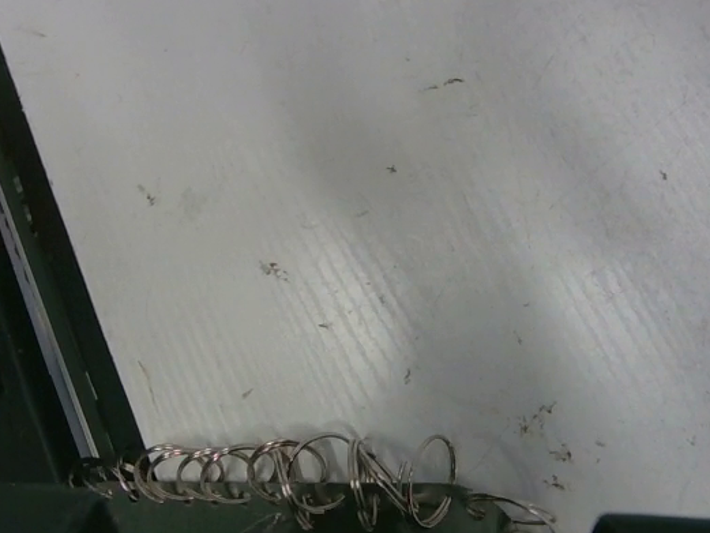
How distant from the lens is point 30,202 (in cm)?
19.0

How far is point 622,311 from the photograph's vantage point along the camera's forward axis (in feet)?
0.443

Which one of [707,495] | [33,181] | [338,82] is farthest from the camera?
[33,181]

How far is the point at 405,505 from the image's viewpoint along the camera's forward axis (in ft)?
0.483

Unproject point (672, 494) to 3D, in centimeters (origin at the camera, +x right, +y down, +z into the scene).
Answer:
(7.7, 5.5, 13.1)

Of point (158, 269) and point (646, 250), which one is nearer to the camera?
point (646, 250)

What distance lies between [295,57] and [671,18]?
10.2 centimetres

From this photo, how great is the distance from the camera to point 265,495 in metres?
0.159

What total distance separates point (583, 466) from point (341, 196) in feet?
0.316

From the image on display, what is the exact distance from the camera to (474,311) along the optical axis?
145mm

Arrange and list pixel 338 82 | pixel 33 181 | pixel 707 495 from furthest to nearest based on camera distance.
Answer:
pixel 33 181, pixel 338 82, pixel 707 495

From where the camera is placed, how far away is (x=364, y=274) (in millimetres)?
154

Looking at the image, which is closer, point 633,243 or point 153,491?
point 633,243

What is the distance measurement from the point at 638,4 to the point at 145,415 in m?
0.186

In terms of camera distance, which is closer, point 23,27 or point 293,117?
point 293,117

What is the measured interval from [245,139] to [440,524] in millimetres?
125

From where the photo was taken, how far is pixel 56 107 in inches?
7.41

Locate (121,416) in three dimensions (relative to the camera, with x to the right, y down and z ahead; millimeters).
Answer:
(-77, 50, 176)

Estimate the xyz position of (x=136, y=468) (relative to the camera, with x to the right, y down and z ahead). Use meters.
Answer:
(-0.070, 0.065, 0.172)

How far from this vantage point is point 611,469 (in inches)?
5.32

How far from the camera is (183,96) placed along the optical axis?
0.568 feet

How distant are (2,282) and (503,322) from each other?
0.173 meters

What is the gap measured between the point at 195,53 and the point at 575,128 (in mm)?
120
